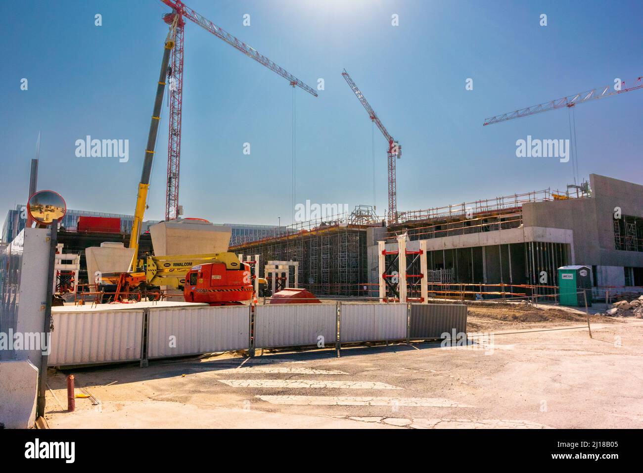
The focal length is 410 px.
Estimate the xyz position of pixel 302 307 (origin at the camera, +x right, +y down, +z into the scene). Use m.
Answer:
(-0.56, 2.15, 12.42)

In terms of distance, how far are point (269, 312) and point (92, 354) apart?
4.50 m

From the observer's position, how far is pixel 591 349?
41.6 feet

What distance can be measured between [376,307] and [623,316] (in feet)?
54.5

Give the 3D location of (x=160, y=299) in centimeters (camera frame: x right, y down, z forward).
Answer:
(-839, 329, 2147)

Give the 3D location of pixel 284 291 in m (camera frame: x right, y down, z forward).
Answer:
(-1.59, 2.36, 17.73)

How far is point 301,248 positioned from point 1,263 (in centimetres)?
4194

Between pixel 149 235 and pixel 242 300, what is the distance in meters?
48.7

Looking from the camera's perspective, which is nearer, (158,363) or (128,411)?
(128,411)

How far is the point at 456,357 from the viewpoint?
1144cm

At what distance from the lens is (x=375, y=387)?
8.13 meters

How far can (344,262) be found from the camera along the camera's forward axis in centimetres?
4194

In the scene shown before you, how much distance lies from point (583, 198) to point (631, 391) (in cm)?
3133

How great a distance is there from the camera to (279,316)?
39.3 ft

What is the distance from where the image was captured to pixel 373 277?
3975 cm

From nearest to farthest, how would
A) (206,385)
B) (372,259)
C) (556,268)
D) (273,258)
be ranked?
1. (206,385)
2. (556,268)
3. (372,259)
4. (273,258)

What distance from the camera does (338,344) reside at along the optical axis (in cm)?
1242

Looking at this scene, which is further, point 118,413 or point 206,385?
point 206,385

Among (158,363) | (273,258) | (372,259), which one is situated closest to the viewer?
(158,363)

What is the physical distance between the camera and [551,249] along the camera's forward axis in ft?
102

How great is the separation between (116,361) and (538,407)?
8.86 m

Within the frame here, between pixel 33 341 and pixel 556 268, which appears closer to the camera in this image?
pixel 33 341

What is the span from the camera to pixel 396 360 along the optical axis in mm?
11062
